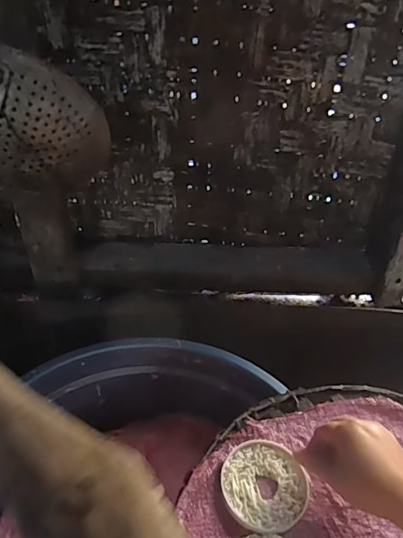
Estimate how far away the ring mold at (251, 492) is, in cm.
45.9
